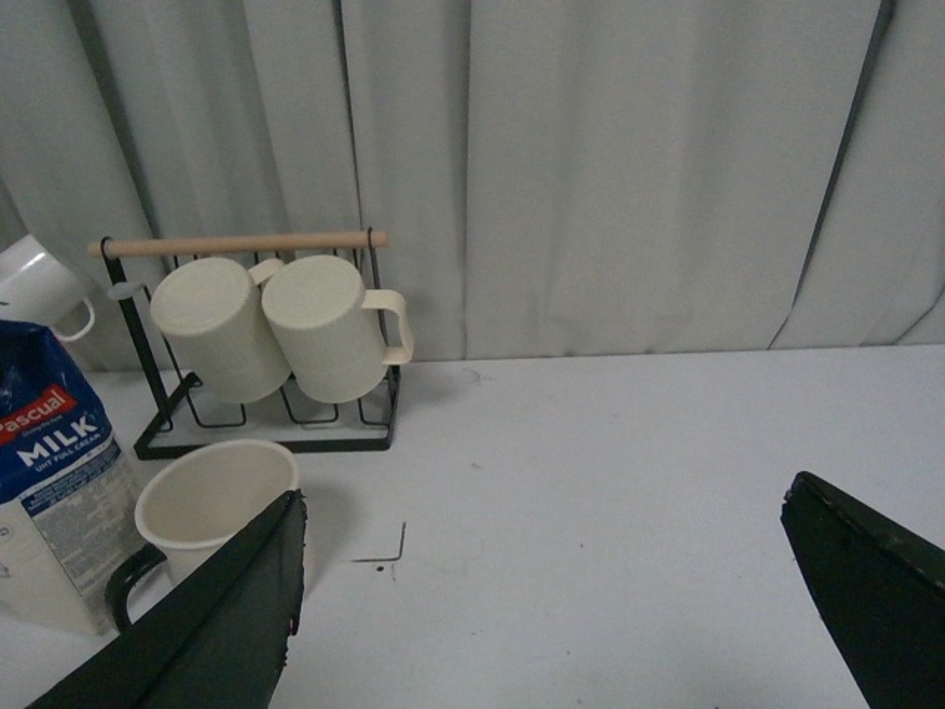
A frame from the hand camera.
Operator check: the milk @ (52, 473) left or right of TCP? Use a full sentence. In this image, the milk @ (52, 473) sits on the gripper's left.
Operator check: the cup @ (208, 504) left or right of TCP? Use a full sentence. In this image, the cup @ (208, 504) sits on the gripper's left.
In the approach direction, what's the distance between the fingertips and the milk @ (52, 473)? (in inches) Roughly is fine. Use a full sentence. For the fingertips to be even with the milk @ (52, 473), the arm must advance 7 in.
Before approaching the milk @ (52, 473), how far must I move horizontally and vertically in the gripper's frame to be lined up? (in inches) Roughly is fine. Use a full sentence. In the tool frame, pointing the fingers straight at the milk @ (52, 473) calls for a shift of 10 in to the left and 6 in down.
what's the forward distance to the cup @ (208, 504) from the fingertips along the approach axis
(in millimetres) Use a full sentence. The axial distance from the jaws to the cup @ (208, 504) is 221 mm.
